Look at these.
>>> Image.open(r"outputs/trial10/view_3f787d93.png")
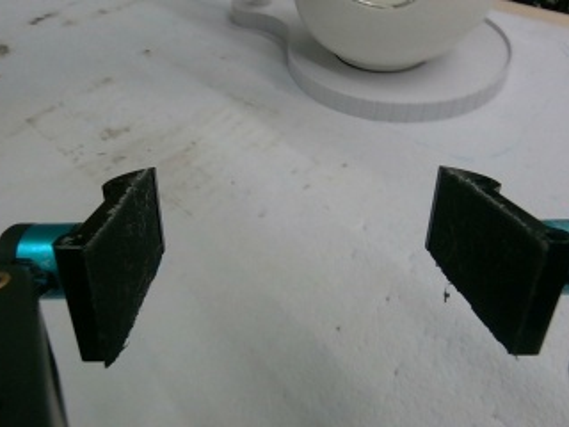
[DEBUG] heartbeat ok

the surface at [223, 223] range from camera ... 0.212 m
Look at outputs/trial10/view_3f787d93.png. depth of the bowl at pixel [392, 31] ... 0.234 m
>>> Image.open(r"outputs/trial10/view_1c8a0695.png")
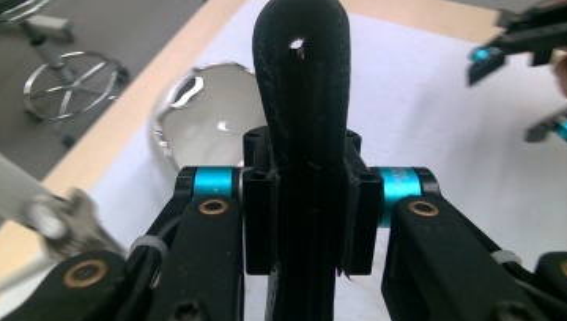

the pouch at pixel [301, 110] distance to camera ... 0.080 m
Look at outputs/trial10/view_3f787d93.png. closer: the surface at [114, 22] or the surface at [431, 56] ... The surface at [431, 56]
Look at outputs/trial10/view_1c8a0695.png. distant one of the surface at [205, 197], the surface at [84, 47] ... The surface at [84, 47]
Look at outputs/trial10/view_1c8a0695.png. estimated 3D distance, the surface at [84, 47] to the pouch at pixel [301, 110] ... 1.666 m
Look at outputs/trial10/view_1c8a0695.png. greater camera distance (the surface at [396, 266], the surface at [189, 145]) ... The surface at [189, 145]
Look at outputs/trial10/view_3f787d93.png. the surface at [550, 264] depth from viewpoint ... 0.073 m
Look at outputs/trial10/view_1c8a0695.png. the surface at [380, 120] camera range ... 0.412 m
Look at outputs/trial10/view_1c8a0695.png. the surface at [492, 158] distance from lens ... 0.382 m
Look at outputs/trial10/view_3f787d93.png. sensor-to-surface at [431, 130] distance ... 0.254 m
